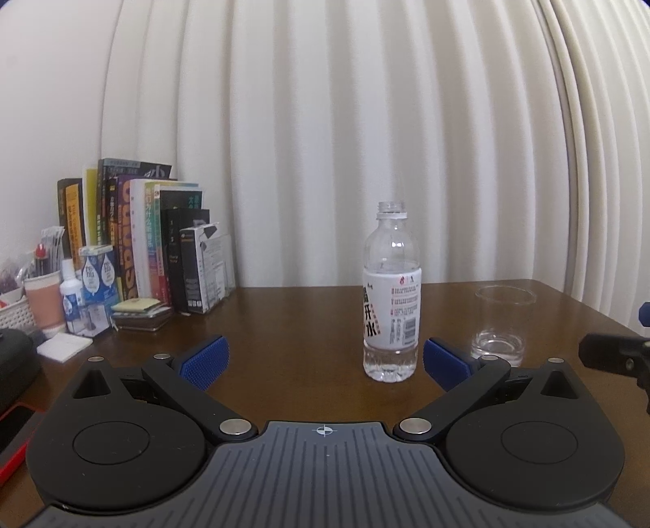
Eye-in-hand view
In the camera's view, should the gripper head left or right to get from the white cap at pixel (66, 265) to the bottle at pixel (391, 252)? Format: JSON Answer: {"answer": "right"}
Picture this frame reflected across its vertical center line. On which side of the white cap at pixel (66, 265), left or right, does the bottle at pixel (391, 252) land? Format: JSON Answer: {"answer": "left"}
